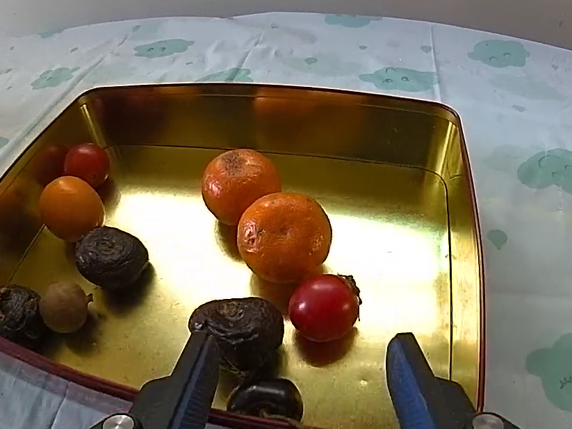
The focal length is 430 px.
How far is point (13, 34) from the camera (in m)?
0.644
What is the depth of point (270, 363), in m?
0.174
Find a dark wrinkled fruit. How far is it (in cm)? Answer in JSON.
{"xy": [247, 327], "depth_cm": 15.6}
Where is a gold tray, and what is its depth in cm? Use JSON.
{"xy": [386, 167], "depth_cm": 25.4}
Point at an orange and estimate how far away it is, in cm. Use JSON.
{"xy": [282, 230], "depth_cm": 18.3}
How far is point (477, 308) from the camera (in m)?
0.133
